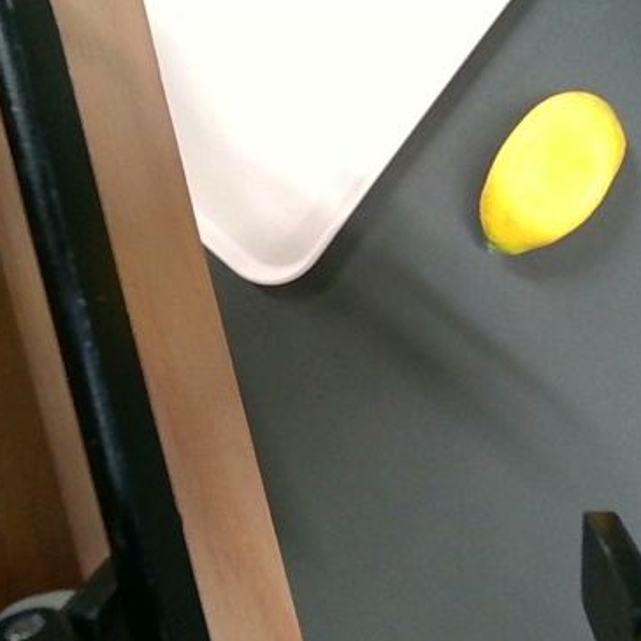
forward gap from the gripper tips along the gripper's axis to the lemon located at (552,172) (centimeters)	17.3
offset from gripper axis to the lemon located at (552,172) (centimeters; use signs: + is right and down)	+7.1, -8.8
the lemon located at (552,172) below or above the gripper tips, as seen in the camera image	above
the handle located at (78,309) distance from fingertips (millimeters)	82
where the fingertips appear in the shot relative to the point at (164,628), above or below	above
